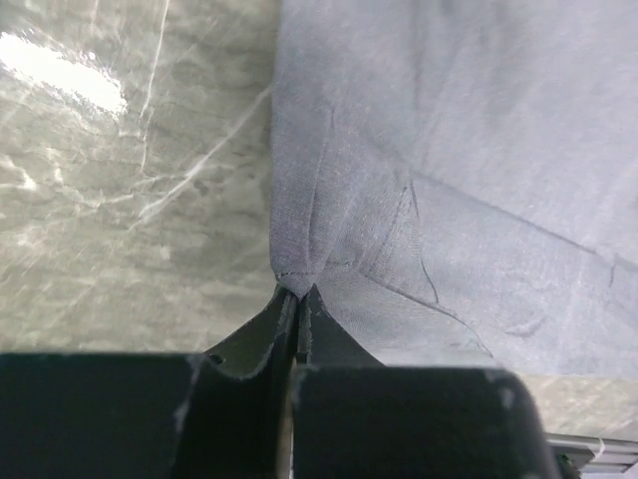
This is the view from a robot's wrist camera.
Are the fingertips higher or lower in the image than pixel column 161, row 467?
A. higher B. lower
A
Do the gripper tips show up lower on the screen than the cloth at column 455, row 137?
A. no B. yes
B
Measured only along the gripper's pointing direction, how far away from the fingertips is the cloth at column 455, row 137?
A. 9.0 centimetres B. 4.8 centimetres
A
